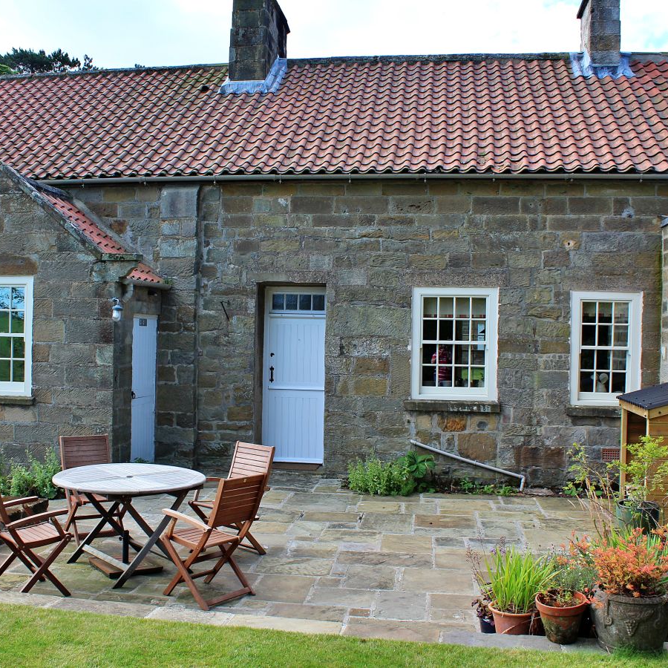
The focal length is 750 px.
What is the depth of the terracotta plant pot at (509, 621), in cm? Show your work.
Edges: (489, 608), (534, 617)
True size ≈ 30.3 cm
Size in the image = sqrt((534 - 489)^2 + (617 - 608)^2) = 46 px
Depth = focal length * true size / size in the image = 750 * 30.3 / 46 = 494.0 cm
